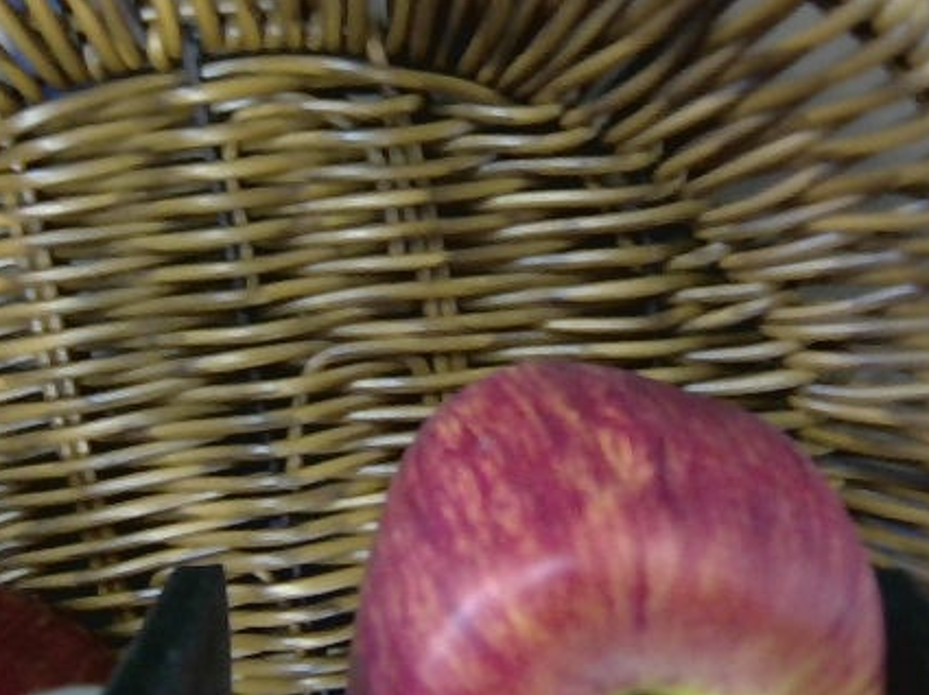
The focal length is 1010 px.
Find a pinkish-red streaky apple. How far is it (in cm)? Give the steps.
Position in the image: (624, 589)
Endpoints: (368, 573), (873, 573)
Apparent span = 873 - 368 = 505 px
Actual span ≈ 6.1 cm
Depth = focal length * actual span / apparent span = 1010 * 6.1 / 505 = 12.2 cm
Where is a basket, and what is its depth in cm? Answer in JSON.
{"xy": [204, 97], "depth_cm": 16.9}
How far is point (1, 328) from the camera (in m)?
0.173
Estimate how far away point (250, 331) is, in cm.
17.5
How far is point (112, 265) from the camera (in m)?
0.171
